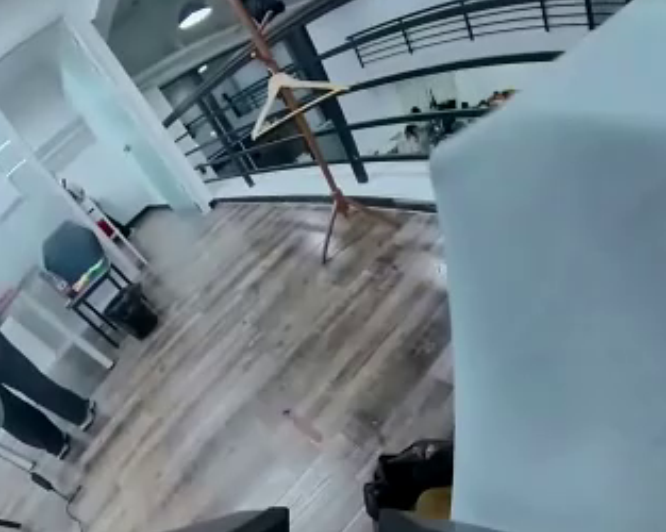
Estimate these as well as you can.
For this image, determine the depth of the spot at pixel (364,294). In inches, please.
About 47.5in.
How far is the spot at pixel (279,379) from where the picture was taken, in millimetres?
About 1048mm from the camera.
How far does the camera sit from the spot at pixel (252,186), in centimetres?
It's about 277.8cm away.
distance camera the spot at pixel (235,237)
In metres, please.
Its depth is about 2.268m.
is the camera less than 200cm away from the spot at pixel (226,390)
Yep.
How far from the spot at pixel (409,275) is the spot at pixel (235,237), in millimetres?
Around 1468mm.
